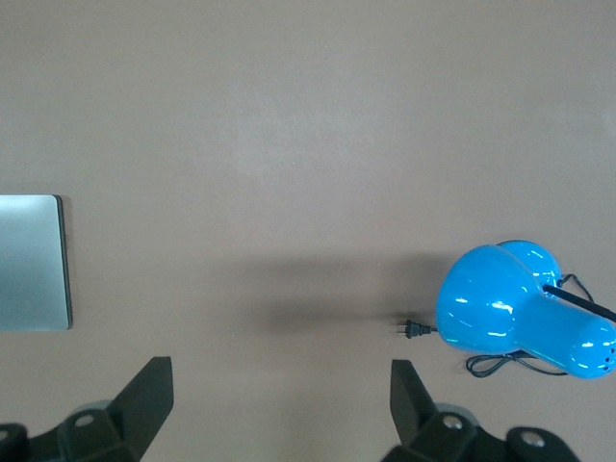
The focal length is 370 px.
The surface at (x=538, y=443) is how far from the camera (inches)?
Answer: around 3.7 in
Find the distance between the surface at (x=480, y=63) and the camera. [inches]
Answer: around 21.3 in
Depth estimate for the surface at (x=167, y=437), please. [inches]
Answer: around 24.1 in
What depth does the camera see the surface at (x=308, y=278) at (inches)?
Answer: around 22.8 in
